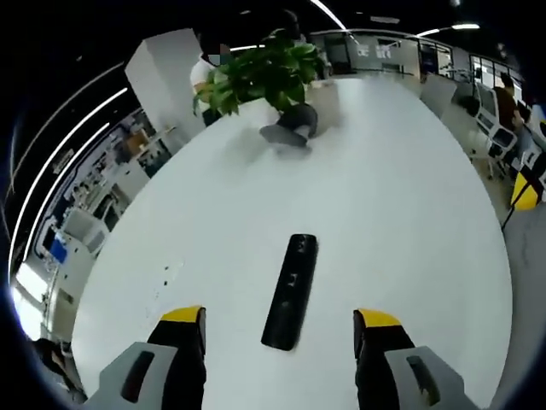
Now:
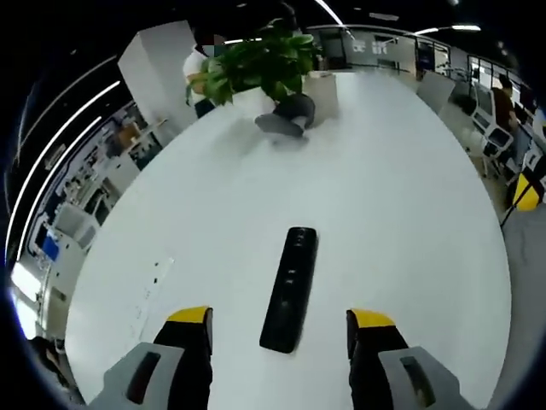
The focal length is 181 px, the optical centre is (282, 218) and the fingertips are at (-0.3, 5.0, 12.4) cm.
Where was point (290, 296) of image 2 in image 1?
[291, 297]
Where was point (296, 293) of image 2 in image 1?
[296, 294]
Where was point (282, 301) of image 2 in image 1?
[283, 302]
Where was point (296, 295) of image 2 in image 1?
[296, 296]
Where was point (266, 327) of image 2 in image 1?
[268, 326]
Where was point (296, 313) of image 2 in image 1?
[296, 313]
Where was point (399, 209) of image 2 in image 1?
[398, 215]
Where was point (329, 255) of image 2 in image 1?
[330, 259]
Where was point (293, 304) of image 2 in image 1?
[294, 304]
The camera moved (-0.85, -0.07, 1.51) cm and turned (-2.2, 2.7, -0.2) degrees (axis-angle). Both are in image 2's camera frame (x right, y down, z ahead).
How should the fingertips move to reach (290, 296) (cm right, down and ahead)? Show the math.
In image 1: (291, 297)
Lens distortion: small
Corrected for the turn = (291, 297) rotated by (2.2, -2.7, 0.2) degrees = (282, 289)
Parallax in x = 282 - 290 = -8 px, too small to triangulate
Estimated depth ~ 18.2 cm
Right of the camera ~ 0.9 cm
Down from the camera ~ 8.4 cm
Offset = (right, down, depth) - fingertips = (0.9, 8.4, 18.2) - (-0.3, 5.0, 12.4) = (1.2, 3.4, 5.8) cm
Between the fingers? no
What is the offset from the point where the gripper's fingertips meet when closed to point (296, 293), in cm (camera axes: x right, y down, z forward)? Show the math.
In image 1: (296, 294)
Lens distortion: small
Corrected for the turn = (296, 294) rotated by (2.2, -2.7, 0.2) degrees = (287, 286)
Parallax in x = 287 - 296 = -9 px, too small to triangulate
Estimated depth ~ 18.4 cm
Right of the camera ~ 1.5 cm
Down from the camera ~ 8.1 cm
Offset = (right, down, depth) - fingertips = (1.5, 8.1, 18.4) - (-0.3, 5.0, 12.4) = (1.8, 3.1, 6.0) cm
Between the fingers? no
